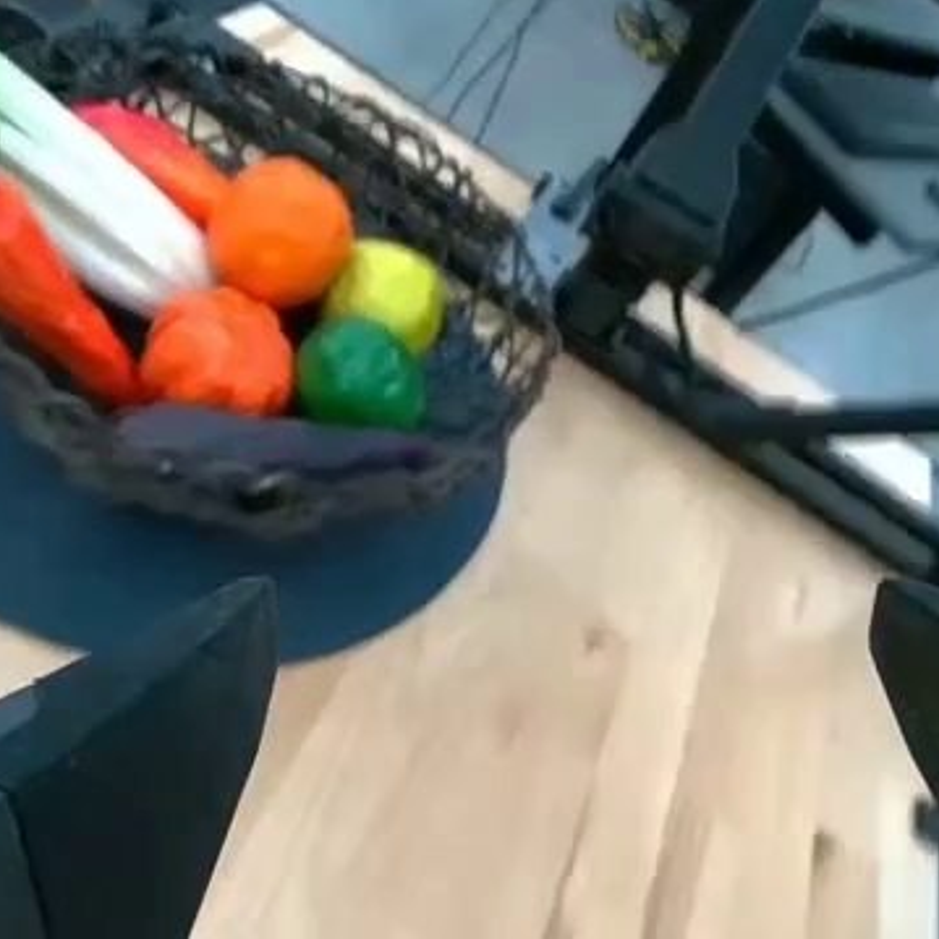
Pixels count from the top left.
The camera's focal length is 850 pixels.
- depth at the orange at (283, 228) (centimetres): 42.8
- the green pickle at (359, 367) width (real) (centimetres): 6.6
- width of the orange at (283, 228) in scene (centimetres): 6.9
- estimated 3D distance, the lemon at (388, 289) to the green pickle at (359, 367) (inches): 2.6
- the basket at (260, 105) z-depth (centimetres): 61.7
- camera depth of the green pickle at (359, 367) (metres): 0.430
